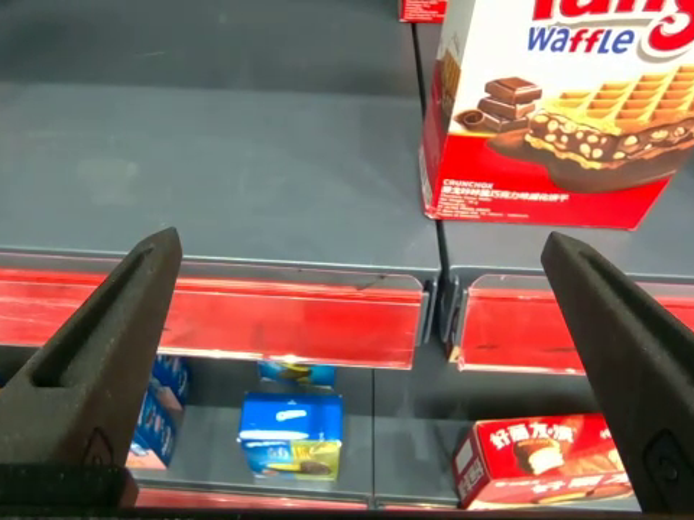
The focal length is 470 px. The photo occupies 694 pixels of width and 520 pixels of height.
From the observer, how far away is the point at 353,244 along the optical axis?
0.740 feet

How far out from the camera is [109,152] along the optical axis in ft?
0.866

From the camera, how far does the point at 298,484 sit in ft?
1.786

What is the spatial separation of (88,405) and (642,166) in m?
0.219

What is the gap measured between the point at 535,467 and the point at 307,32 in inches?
17.49

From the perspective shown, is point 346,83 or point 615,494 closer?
point 346,83

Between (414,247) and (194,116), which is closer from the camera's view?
(414,247)

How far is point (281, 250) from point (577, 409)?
0.533 metres

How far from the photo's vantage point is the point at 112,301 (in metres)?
0.091

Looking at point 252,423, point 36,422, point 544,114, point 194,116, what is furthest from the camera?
point 252,423

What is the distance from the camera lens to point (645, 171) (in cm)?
20.4

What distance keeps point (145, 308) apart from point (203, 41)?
0.311 meters

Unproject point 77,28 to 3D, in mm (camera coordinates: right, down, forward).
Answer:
(-208, -179, 354)

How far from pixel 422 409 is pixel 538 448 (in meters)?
0.161

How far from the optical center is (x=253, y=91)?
1.002 feet

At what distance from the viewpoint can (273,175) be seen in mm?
255

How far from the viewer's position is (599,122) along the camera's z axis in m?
0.187

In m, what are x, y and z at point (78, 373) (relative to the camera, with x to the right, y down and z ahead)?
(-0.044, 0.019, 0.076)

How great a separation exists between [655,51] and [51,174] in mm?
283

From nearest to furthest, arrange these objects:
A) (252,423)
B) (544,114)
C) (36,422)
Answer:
(36,422)
(544,114)
(252,423)

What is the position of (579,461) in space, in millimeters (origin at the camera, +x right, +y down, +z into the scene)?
(227, 198, 467)

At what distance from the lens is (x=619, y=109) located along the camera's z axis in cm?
18.2
